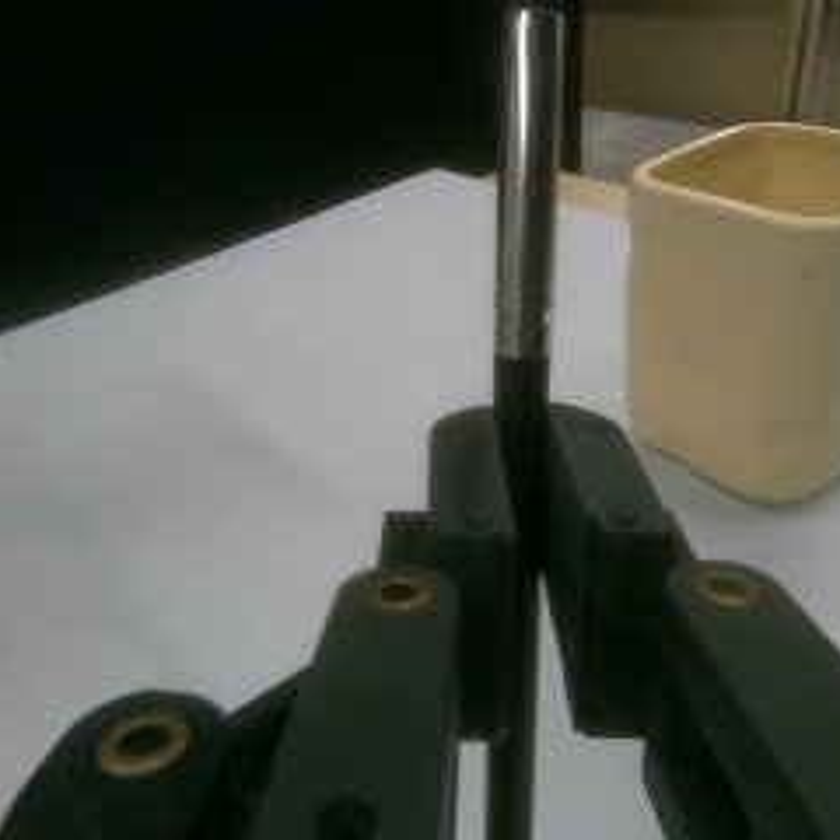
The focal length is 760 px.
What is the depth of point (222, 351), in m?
0.413
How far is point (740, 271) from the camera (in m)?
0.228
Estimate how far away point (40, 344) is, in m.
0.445
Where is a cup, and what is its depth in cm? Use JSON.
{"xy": [754, 288], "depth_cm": 22.7}
